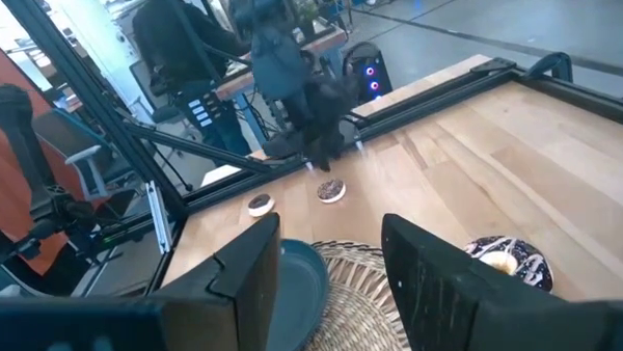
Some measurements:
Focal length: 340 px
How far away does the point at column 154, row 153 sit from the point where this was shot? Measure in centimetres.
The camera is 68.2 cm from the point at column 154, row 153.
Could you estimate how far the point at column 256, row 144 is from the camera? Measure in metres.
Maybe 2.146 m.
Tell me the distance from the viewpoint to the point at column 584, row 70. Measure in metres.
1.997 m, roughly.
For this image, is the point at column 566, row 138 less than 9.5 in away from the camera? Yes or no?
No.
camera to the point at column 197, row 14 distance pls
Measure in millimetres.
The camera is 1879 mm from the point at column 197, row 14.
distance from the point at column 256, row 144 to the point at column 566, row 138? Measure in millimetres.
About 1834 mm.
